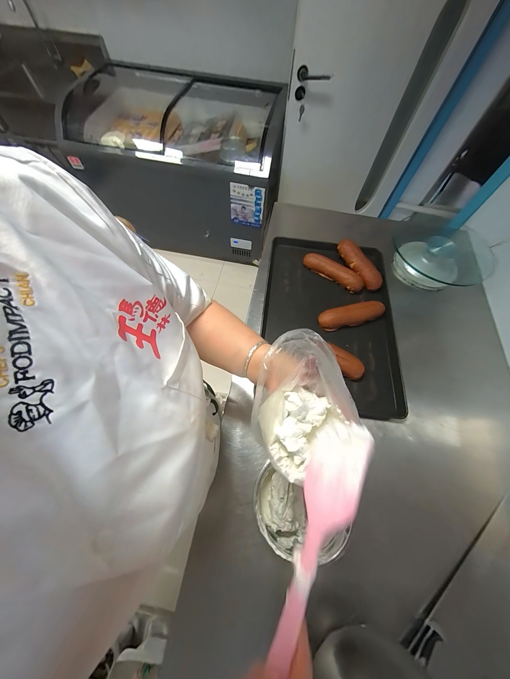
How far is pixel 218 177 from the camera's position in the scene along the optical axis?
121.9cm

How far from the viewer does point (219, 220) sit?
1460mm

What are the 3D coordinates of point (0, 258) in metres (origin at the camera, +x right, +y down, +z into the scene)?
(-0.156, -0.050, 0.140)

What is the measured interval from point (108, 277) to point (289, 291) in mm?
650

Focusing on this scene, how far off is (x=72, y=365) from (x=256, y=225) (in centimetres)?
146.7

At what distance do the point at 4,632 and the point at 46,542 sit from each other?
0.047 meters

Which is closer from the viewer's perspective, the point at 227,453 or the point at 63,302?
the point at 63,302

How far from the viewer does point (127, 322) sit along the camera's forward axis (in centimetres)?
20.5

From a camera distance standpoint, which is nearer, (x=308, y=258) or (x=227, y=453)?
(x=227, y=453)

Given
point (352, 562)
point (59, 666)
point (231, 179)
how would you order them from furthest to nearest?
point (231, 179) → point (352, 562) → point (59, 666)

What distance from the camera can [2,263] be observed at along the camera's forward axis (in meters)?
0.140

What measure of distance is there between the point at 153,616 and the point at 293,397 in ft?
4.292

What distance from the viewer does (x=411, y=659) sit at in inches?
13.15

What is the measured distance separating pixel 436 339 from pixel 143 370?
0.959 meters

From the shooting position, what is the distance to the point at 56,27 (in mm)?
1219

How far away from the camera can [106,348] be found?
0.185 m

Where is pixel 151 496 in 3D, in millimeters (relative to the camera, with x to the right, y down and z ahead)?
(-91, 138, 200)

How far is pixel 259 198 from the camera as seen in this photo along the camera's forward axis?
1254 mm

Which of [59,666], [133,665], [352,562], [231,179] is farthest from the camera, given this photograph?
[231,179]

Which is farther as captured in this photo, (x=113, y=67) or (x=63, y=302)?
(x=113, y=67)

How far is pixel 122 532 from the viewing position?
177 mm

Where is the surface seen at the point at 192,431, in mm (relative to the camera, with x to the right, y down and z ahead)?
(-66, 97, 239)

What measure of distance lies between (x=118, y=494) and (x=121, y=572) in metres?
0.052
